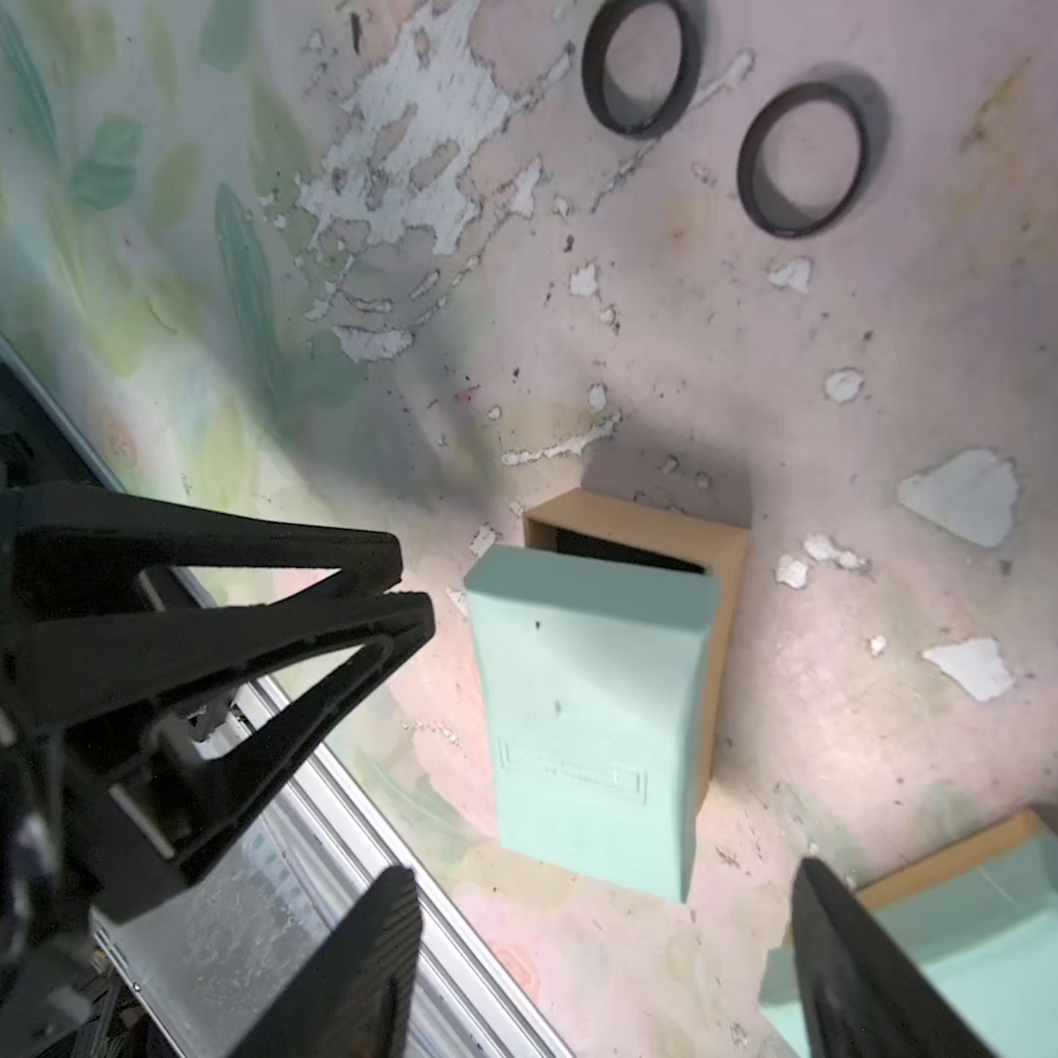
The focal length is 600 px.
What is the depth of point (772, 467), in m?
0.137
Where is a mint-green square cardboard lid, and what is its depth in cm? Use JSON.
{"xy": [589, 633], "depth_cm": 11.8}
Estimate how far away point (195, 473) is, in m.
0.250
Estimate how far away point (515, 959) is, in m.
0.247
